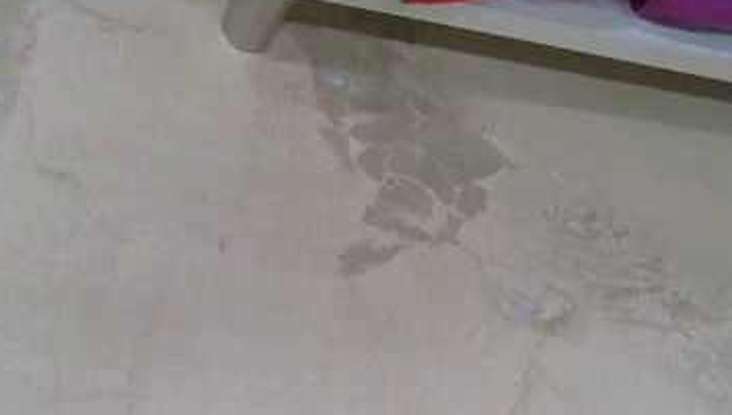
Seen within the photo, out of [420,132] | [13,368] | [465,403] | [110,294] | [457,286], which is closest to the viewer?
[13,368]

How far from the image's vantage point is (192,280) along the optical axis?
0.34 metres

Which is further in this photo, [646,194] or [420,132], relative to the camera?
[646,194]

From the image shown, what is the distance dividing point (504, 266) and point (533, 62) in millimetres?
125

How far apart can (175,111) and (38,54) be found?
60 mm

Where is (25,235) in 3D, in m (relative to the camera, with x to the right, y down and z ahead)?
(-0.127, 0.010, 0.320)

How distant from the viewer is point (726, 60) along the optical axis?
0.45 metres

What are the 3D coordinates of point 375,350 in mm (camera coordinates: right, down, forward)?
(3, 60, 367)

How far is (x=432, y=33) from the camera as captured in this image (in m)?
0.46

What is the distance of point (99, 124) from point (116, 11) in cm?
5.7

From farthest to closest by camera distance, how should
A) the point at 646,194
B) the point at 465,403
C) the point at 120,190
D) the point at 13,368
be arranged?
1. the point at 646,194
2. the point at 465,403
3. the point at 120,190
4. the point at 13,368

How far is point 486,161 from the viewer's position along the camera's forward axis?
1.447 feet

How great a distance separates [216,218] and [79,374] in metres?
0.09

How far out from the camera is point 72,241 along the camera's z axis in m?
0.33

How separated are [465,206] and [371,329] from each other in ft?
0.28

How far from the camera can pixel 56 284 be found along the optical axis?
316 millimetres

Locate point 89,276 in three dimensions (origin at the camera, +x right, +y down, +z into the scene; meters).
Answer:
(-0.104, 0.026, 0.324)

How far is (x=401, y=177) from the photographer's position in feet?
1.36

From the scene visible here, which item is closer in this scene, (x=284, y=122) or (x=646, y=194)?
(x=284, y=122)

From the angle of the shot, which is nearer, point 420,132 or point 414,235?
point 414,235

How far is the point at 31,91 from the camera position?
34.6cm

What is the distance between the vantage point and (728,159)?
0.53m
